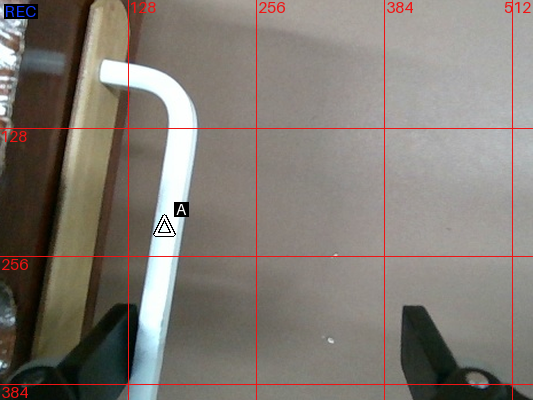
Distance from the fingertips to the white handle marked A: 6 cm.
